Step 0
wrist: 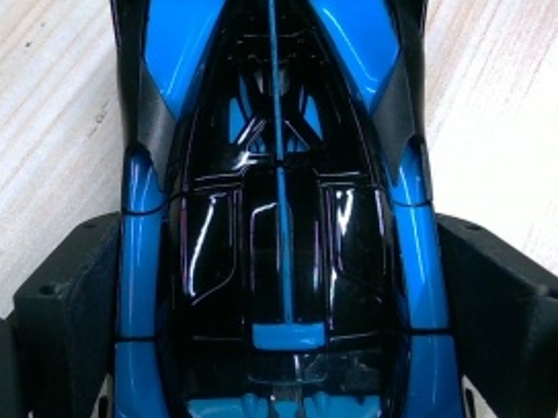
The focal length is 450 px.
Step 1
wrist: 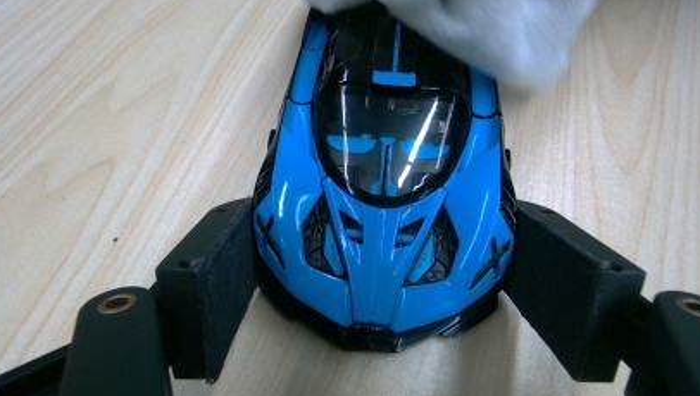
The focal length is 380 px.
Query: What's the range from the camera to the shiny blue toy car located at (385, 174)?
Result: 85 millimeters.
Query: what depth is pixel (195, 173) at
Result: 127 millimeters.
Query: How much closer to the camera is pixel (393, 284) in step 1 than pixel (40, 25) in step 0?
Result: 47 millimeters.
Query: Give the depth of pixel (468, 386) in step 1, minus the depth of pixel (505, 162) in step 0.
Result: -25 millimeters.
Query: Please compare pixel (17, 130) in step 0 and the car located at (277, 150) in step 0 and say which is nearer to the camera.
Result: The car located at (277, 150) in step 0.
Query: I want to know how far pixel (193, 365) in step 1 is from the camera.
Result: 65 millimeters.
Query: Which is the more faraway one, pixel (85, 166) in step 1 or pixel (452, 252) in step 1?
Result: Pixel (85, 166) in step 1.
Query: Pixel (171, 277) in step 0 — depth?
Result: 76 millimeters.
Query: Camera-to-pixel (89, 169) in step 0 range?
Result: 115 millimeters.
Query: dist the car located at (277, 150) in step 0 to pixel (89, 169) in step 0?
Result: 62 millimeters.
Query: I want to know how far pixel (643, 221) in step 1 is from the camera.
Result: 116 millimeters.
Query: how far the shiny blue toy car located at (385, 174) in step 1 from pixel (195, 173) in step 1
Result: 74 millimeters.
